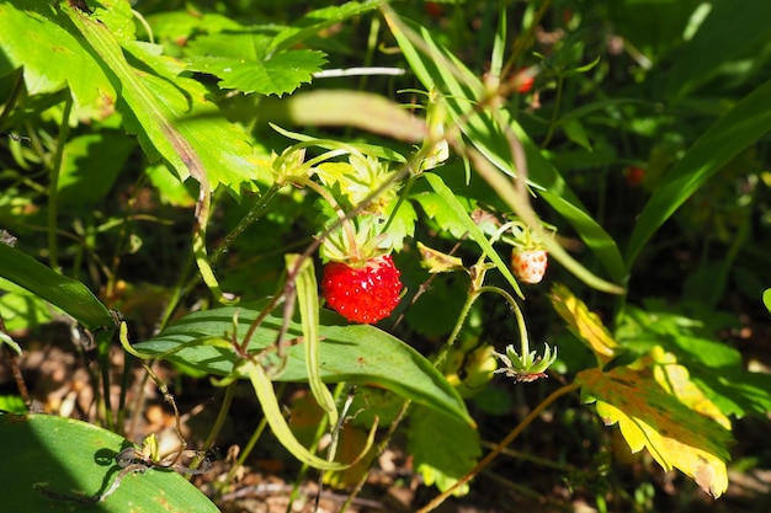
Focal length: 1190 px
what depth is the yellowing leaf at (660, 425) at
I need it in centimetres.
The depth is 22.7 cm.

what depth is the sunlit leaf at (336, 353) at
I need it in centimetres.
The depth is 18.5 cm.

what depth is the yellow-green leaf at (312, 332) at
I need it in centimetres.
The depth is 16.5 cm.

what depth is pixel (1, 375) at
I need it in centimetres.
The depth is 29.2 cm.

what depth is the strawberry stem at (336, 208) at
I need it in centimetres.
The depth is 17.8 cm.

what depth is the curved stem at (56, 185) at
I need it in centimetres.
The depth is 23.8 cm.

